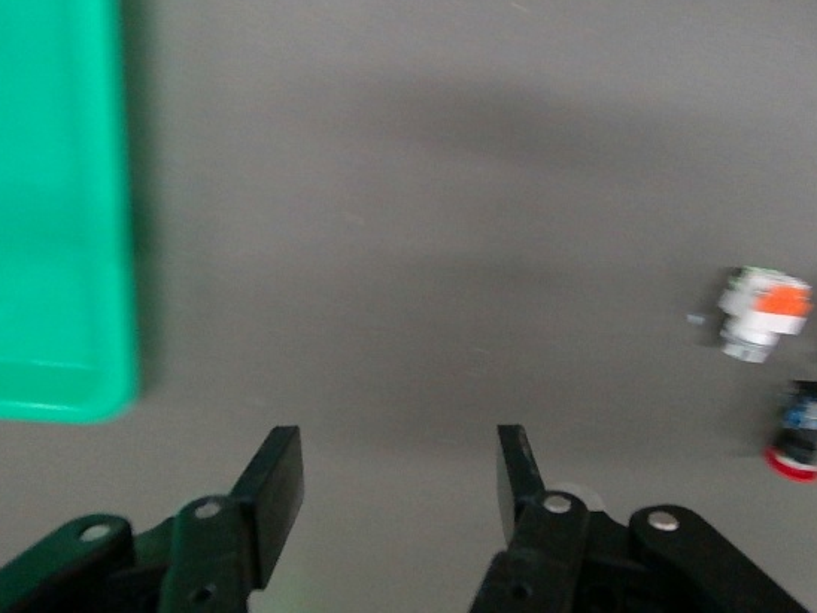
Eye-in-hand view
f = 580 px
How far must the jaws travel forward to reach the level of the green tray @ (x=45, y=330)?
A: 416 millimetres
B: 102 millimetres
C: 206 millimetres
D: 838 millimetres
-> C
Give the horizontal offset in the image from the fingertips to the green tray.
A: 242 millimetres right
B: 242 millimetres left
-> B
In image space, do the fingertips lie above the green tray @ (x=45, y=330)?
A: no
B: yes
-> A
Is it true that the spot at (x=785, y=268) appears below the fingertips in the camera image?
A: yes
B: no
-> B
